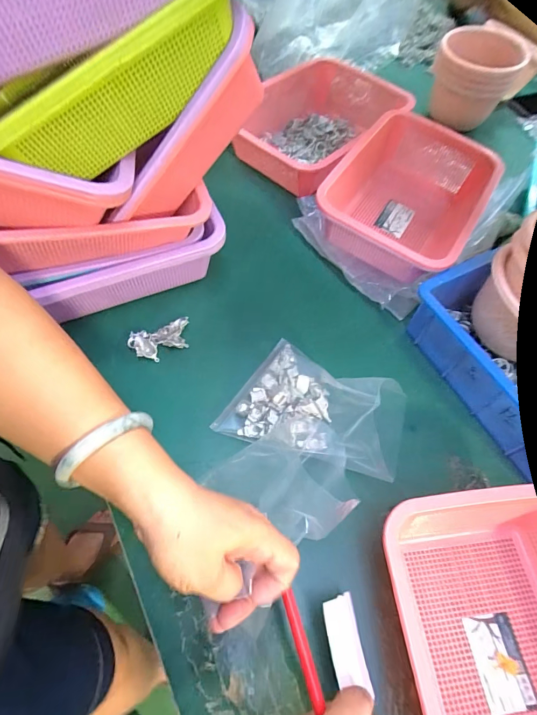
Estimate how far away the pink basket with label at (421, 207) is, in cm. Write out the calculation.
Opposite edges: (440, 125), (366, 264)
True size ≈ 23.8 cm
Apparent size = sqrt((440 - 366)^2 + (264 - 125)^2) = 157 px
Focal length ≈ 370 px
Distance from the camera = focal length * true size / apparent size = 370 * 23.8 / 157 = 56.1 cm
